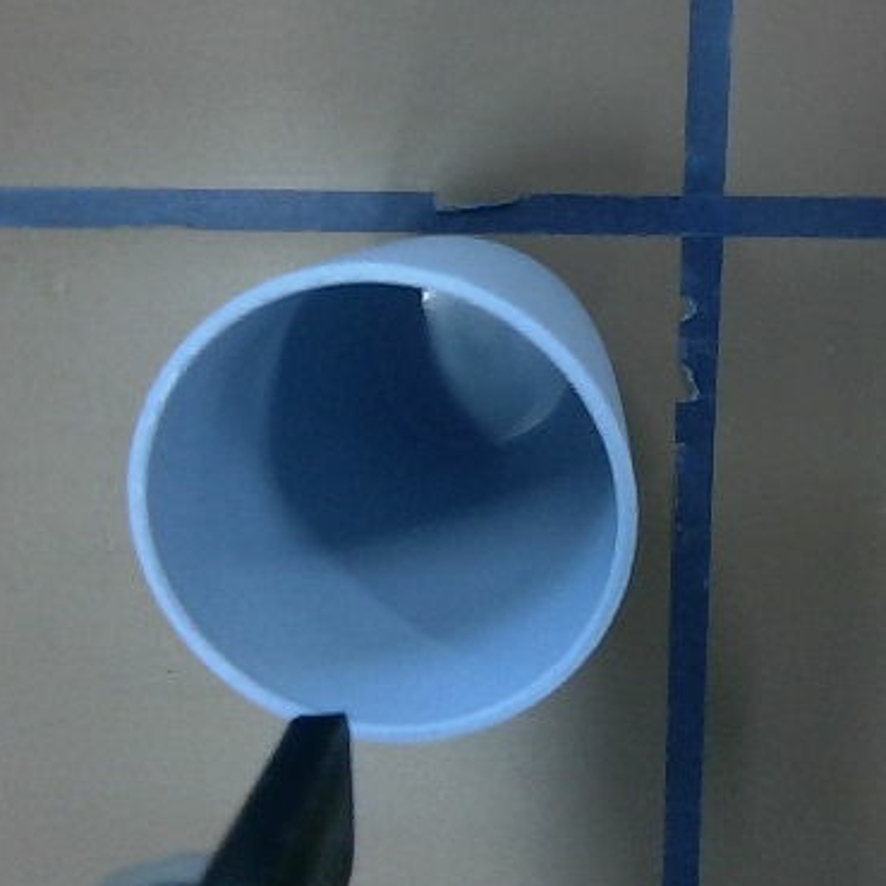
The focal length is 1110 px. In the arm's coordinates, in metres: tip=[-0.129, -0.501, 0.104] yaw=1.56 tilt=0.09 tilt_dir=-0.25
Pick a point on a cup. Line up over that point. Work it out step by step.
Cup: pixel (384, 489)
Going straight down, the gripper lands at: (657, 476)
Gap right in the image ~ -0.063 m
Gap up in the image ~ 0.007 m
Image right, in the arm's axes = (cos(yaw), sin(yaw)) = (cos(1.56), sin(1.56)) = (0.011, 1.000)
Image up, in the arm's axes = (-sin(yaw), cos(yaw)) = (-1.000, 0.011)
Move = gap right * image right + gap up * image up = -0.063 * (0.011, 1.000) + 0.007 * (-1.000, 0.011) = (-0.008, -0.063) m
Goal = tip + move = (-0.129, -0.501) + (-0.008, -0.063) = (-0.137, -0.564) m
Length of the move = sqrt((-0.008)**2 + (-0.063)**2) = 0.064 m
Lined up before moving (within 0.02 m)? 0.064 >= 0.02, so no
